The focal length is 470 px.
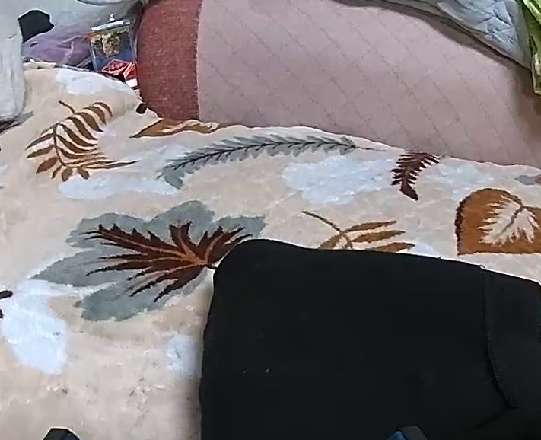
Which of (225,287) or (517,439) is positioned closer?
(517,439)

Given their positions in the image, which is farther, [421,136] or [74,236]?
[421,136]

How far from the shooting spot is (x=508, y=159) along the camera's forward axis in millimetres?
569

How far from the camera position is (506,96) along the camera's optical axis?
0.540 metres

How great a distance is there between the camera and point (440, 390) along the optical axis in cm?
20.3

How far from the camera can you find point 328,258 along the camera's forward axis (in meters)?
0.256

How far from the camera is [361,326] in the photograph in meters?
0.225

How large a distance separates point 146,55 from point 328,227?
14.89 inches

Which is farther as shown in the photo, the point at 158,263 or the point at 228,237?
the point at 228,237

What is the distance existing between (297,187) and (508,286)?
22.4cm

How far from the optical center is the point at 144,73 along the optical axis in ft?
1.979

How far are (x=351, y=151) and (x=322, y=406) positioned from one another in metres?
0.372

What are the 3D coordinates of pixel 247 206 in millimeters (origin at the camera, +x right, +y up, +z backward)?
(-19, 11, -395)

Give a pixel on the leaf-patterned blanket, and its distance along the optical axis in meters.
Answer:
[106, 358], 0.244 meters

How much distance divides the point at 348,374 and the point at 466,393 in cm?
6.2

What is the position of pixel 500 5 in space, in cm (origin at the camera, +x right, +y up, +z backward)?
(28.4, 27.8, -49.1)

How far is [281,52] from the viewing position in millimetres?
560

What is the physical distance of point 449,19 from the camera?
528 millimetres
